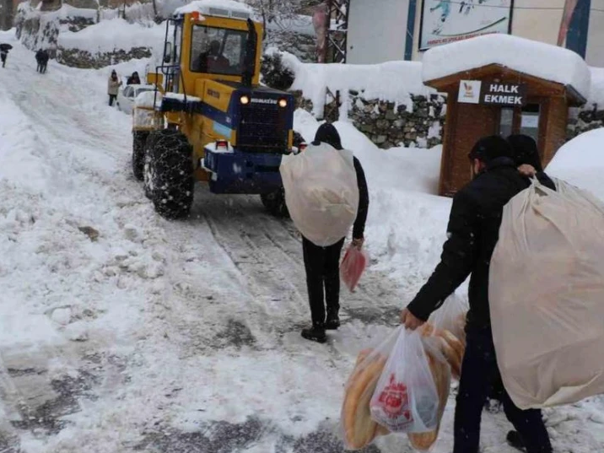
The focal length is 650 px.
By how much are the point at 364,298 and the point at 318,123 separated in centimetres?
914

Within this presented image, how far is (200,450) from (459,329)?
1.54 m

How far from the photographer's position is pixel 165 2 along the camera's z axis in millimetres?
35047

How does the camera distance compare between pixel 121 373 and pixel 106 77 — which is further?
pixel 106 77

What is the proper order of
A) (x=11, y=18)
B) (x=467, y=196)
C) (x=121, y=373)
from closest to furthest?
(x=467, y=196) → (x=121, y=373) → (x=11, y=18)

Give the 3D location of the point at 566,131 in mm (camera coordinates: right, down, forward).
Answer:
(5105, -1842, 12281)

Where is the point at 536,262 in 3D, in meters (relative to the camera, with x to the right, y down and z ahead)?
(0.93, 0.14, 2.53)

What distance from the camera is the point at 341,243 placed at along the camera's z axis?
5.13 m

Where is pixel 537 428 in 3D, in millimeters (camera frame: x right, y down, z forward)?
(1062, 913, 2887)

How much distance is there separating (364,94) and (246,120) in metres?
6.47

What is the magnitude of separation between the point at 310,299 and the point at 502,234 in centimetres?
263

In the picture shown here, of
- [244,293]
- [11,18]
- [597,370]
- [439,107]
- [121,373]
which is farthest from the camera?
[11,18]

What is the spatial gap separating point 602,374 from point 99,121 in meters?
18.7

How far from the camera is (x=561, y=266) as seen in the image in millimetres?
2474

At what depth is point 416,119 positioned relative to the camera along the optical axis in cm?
1396

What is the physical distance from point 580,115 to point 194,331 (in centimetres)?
1009

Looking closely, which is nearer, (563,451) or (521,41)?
(563,451)

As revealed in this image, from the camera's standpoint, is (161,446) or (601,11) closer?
(161,446)

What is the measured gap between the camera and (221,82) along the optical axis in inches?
370

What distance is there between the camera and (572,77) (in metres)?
10.2

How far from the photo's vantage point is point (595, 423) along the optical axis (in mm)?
3813

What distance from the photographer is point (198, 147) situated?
982cm

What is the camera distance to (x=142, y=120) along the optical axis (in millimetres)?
11269
